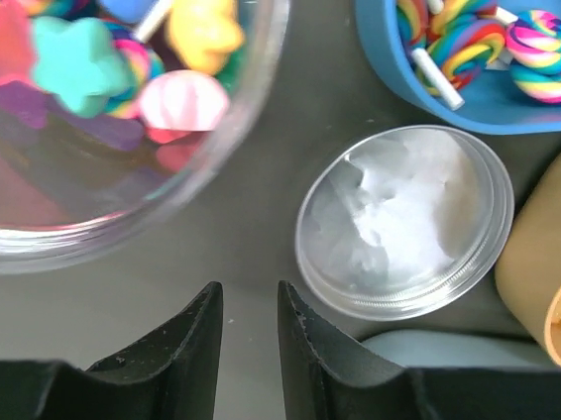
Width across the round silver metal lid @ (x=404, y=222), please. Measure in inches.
3.6 inches
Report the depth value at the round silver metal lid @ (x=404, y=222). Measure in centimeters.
16.5 centimeters
